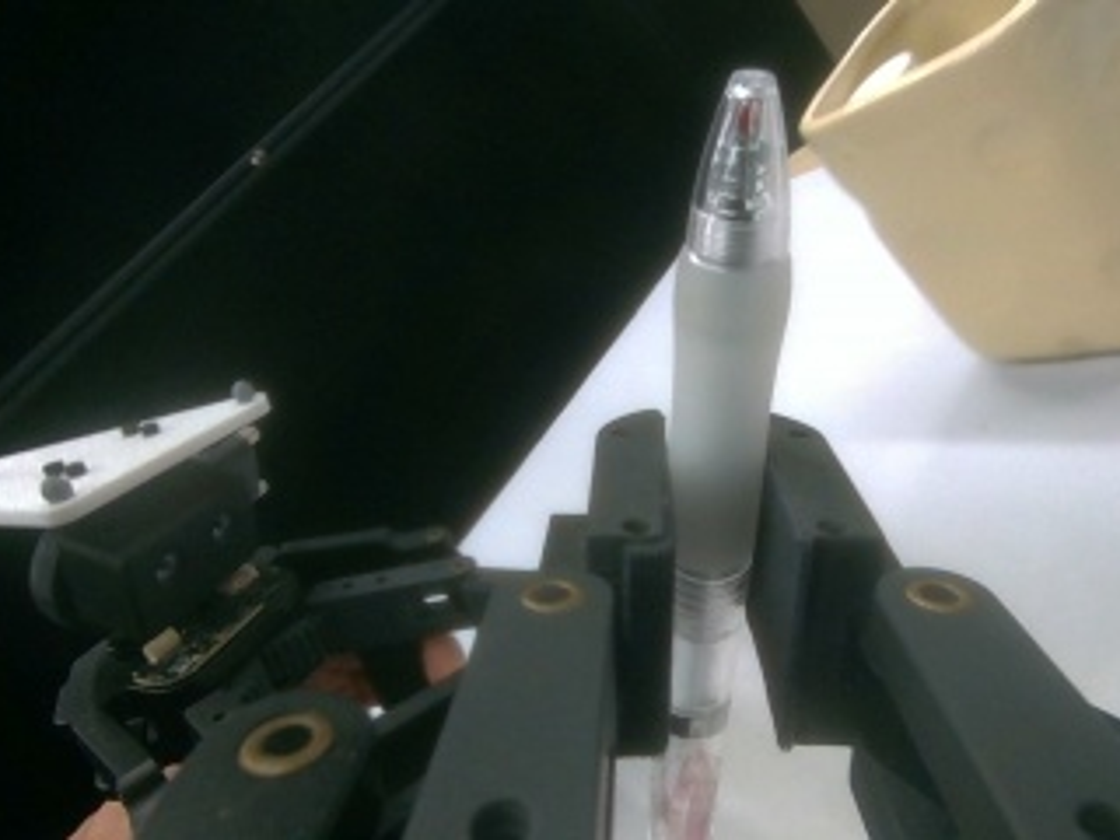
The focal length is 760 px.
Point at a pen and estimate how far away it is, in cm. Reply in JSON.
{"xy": [733, 334], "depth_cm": 7.5}
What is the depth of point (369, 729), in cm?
5.6
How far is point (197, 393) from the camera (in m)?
1.118
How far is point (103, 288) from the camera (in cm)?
106.4
